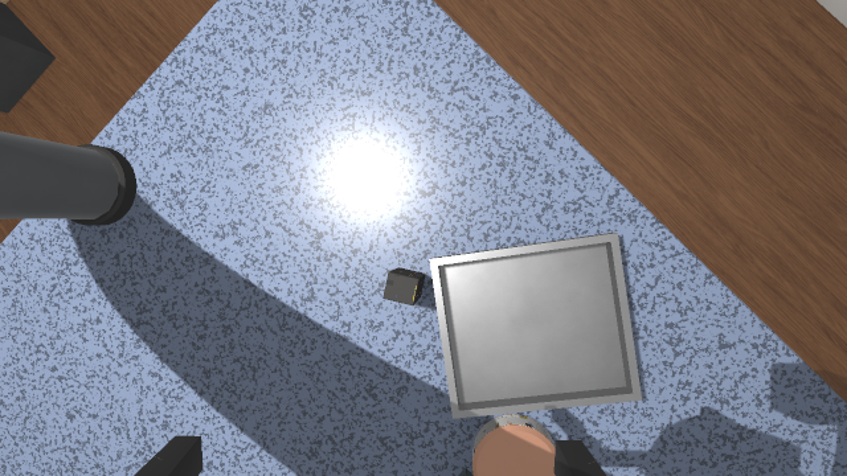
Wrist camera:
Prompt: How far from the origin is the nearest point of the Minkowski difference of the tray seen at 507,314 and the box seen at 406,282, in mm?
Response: 9

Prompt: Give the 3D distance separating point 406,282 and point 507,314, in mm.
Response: 114

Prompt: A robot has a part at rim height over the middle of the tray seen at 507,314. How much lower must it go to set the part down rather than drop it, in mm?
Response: 19

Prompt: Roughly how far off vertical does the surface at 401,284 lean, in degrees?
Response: 90

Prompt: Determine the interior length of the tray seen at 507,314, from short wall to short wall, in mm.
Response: 167

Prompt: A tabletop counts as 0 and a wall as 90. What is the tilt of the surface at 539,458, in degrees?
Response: 0

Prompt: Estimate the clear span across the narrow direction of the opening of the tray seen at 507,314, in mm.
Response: 146

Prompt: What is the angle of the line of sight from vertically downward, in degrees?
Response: 7

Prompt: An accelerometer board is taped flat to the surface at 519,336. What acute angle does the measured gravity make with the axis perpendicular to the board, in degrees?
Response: 0

